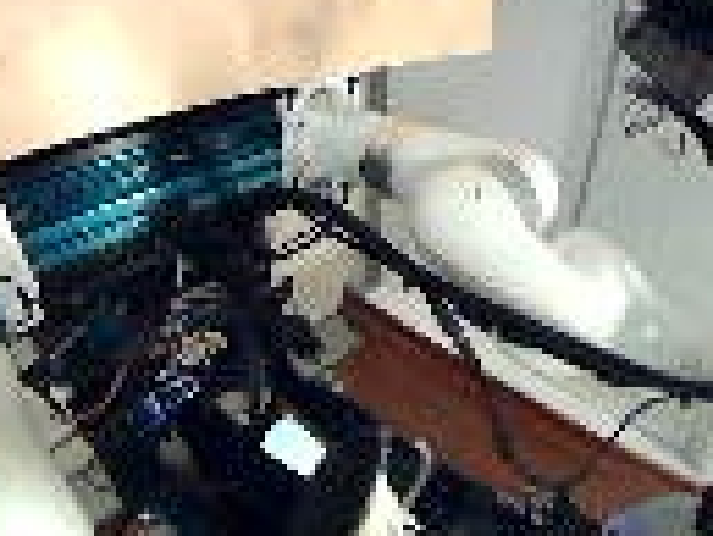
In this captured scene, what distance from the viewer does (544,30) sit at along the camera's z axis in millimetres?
975

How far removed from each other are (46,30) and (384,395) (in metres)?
1.72

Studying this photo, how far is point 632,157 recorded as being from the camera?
0.99 m

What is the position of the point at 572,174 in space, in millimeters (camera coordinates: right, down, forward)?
(644, -262, 1136)

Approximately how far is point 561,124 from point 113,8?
1161mm

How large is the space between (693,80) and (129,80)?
1.351 feet

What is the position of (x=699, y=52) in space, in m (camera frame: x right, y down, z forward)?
(0.197, -0.113, 0.171)

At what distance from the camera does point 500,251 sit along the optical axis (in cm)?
31.4

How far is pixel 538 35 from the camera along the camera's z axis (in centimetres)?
99.3

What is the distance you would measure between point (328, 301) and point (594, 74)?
1.41 m

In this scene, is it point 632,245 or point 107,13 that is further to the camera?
point 632,245

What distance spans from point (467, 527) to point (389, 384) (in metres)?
1.17

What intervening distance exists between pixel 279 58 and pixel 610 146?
101.7cm

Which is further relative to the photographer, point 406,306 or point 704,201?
point 406,306

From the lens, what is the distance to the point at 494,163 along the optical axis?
359 mm

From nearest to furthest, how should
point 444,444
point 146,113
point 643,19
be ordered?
point 643,19 → point 146,113 → point 444,444

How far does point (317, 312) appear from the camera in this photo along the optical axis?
1.90 metres

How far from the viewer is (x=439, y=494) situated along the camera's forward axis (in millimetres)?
670

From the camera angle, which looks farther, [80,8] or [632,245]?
[632,245]

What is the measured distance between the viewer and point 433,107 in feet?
4.38

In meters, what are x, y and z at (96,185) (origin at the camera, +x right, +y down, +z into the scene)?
(-0.262, -0.074, 0.374)

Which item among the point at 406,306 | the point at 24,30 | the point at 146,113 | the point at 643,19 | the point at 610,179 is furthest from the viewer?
the point at 406,306

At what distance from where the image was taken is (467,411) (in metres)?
1.61
